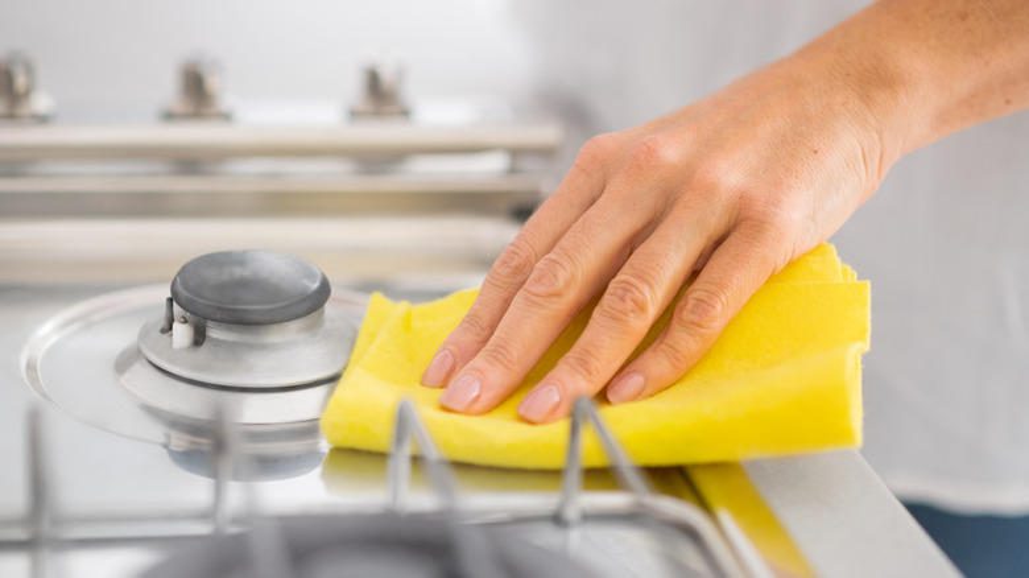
(1) What's the span of the folded cloth at 678,424 along its longest direction? Report lengths in cm.
Solution: about 17 cm
(2) From this vantage point, how far off is the burner cap at 249,288? Report lengths in cm.
Solution: about 51 cm
(3) real length of the burner cap at 249,288? Report lengths in cm.
Solution: about 6 cm
(4) The burner head at 248,325 length? Report lengths in cm.
Solution: about 7 cm
